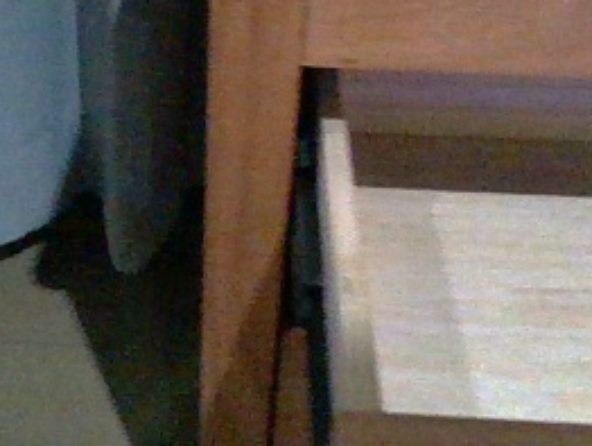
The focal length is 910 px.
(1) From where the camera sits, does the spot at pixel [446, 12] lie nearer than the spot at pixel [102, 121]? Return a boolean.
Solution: true
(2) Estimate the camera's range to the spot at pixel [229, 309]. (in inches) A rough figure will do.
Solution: 17
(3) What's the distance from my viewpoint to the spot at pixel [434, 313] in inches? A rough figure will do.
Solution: 14
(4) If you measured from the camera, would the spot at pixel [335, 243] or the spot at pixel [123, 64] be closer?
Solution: spot at pixel [335, 243]
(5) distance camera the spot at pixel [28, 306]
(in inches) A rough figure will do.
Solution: 32
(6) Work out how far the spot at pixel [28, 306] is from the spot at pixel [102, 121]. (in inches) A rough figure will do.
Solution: 7
